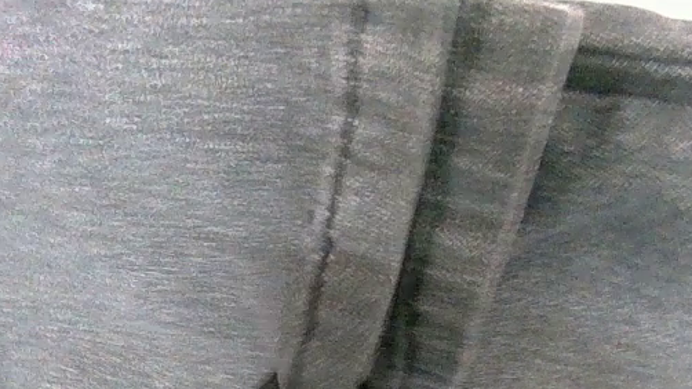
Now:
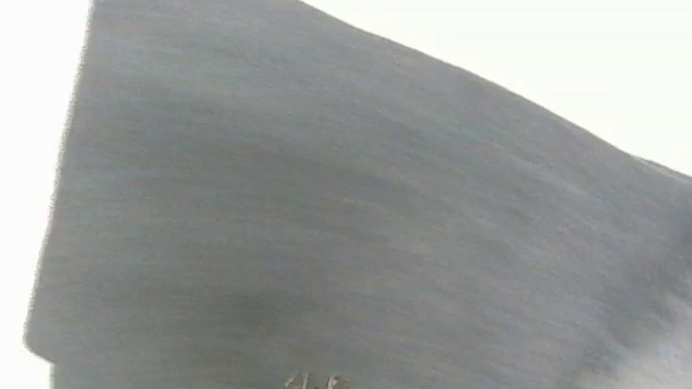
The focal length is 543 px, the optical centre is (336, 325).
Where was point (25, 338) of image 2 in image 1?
out of view
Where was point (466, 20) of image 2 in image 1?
out of view
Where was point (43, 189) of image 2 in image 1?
out of view
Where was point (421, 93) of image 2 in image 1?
out of view
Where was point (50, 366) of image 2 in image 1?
out of view
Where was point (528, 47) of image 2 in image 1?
out of view
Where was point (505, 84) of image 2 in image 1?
out of view
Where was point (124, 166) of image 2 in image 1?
out of view
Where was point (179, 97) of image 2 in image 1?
out of view
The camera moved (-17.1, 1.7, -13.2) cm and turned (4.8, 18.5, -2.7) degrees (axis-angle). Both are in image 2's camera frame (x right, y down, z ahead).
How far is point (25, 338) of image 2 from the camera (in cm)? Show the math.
In image 1: out of view, so can't triangulate
Depth ≈ 27.5 cm
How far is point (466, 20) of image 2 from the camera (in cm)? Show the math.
In image 1: out of view, so can't triangulate
Depth ≈ 20.5 cm
